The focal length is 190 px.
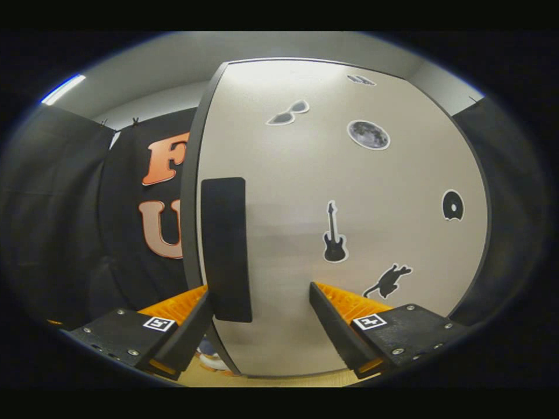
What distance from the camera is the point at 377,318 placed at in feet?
0.23

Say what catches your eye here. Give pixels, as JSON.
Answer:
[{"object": "door handle", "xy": [225, 250]}]

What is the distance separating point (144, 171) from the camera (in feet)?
2.25

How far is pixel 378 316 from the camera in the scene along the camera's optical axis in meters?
0.07

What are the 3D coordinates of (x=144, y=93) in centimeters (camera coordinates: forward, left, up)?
(88.2, 102.9, 106.7)

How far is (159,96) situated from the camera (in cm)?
95.6

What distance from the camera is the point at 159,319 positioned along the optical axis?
63 millimetres

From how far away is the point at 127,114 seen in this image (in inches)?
32.15

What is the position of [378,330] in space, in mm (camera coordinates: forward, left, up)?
(58, -47, -62)

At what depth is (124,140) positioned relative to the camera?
76.5cm

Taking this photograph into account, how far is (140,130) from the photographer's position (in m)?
0.82
